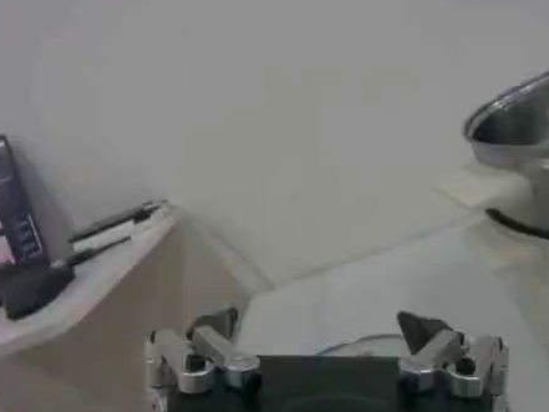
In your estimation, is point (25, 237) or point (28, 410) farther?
point (28, 410)

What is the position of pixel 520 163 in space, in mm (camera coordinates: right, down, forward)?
(180, -31, 289)

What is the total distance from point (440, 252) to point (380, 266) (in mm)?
98

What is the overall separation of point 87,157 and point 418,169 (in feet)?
1.922

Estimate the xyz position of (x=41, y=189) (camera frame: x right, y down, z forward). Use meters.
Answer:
(-0.439, -0.030, 0.802)

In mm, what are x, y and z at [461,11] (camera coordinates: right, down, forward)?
(272, -283, 586)

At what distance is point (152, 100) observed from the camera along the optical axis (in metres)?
0.713

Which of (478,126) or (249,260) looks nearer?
(478,126)

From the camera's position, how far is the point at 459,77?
0.615 m

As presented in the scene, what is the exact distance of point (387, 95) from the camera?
64.2 centimetres

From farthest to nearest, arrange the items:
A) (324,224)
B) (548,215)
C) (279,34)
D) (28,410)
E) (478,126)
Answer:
(28,410) > (324,224) > (279,34) > (478,126) > (548,215)

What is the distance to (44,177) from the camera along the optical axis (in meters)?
0.794

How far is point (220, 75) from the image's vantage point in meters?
0.679

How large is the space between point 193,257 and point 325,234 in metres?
0.256

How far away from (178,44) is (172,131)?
0.465 feet

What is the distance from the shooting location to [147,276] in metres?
0.821

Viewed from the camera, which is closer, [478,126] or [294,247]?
[478,126]

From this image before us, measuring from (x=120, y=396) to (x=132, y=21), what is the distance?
30.99 inches

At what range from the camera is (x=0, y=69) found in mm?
743

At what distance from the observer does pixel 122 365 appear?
911mm

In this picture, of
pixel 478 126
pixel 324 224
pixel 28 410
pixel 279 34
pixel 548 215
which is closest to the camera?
pixel 548 215

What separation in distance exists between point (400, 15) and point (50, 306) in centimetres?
61.8

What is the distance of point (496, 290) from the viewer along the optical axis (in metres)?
0.484
